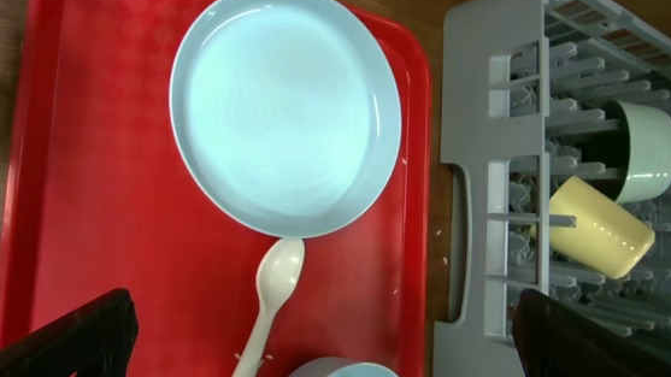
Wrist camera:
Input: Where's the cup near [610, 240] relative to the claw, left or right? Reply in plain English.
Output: With the gripper as reference, the cup near [610, 240] sits to the right.
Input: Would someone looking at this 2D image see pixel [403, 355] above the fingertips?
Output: No.
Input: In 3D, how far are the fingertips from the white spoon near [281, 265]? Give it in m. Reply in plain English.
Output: The separation between the fingertips and the white spoon near [281, 265] measures 0.191 m.
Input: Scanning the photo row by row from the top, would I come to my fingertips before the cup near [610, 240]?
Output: No.
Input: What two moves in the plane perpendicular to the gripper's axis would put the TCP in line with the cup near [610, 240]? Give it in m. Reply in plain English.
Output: The alignment correction needed for the cup near [610, 240] in the tool frame is 0.251 m right and 0.135 m down.
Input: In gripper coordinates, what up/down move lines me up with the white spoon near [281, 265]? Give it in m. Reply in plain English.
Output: The gripper's vertical error to the white spoon near [281, 265], expressed in its own frame, is 0.112 m down.
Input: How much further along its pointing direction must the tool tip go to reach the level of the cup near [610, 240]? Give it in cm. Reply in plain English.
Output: Counting only the direction the gripper points, the cup near [610, 240] is ahead of the jaw tips by 21.2 cm.
